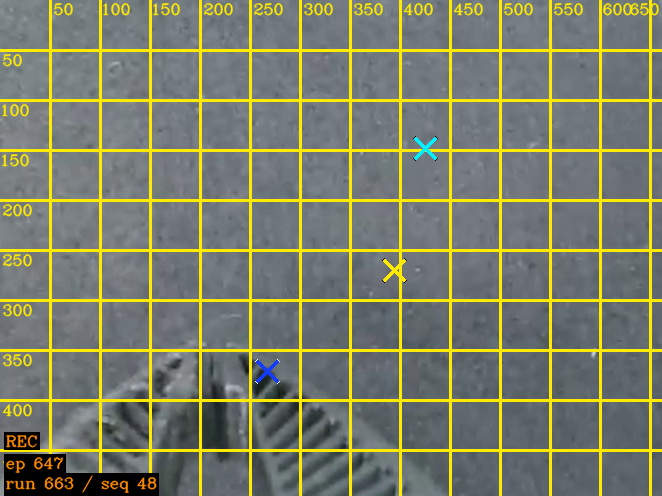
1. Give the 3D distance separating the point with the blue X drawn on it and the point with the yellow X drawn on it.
5.5 cm
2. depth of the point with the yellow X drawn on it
16.5 cm
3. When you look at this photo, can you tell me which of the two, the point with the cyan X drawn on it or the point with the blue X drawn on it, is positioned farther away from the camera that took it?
The point with the cyan X drawn on it
